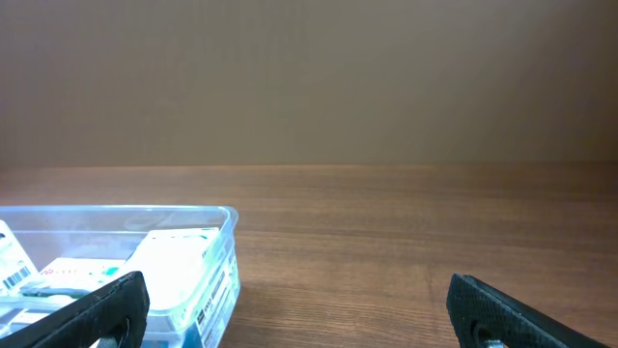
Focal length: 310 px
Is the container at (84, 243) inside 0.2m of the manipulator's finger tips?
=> no
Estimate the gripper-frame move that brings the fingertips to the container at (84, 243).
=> left 0.266m, down 0.159m, forward 0.228m
